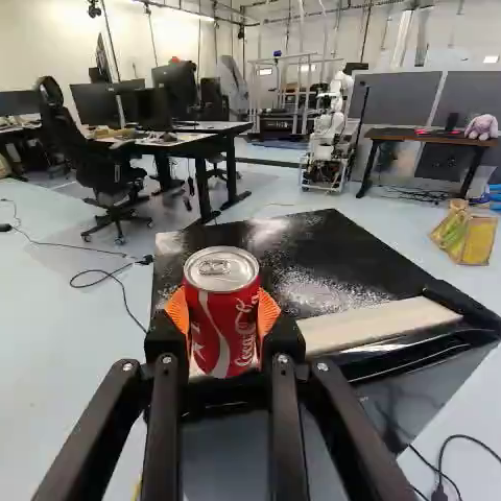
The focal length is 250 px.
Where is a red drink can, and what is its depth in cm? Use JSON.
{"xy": [222, 314], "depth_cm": 17.7}
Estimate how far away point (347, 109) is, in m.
2.885
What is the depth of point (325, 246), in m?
0.516
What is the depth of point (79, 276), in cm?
178.4
